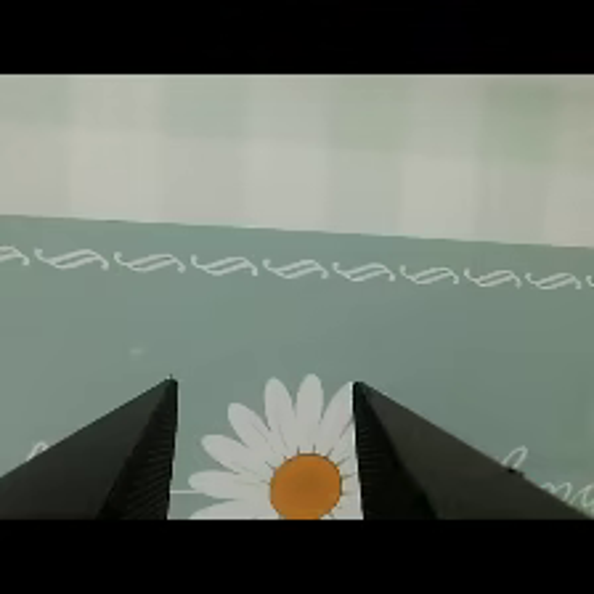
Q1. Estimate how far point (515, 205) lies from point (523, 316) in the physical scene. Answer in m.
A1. around 0.058 metres

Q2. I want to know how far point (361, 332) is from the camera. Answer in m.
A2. around 0.318 metres

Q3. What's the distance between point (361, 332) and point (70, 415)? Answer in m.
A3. around 0.146 metres

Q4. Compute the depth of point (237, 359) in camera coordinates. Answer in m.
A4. around 0.309 metres

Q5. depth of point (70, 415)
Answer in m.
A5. around 0.298 metres

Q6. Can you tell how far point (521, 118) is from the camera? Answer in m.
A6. around 0.316 metres

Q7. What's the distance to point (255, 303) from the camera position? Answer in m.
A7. around 0.307 metres

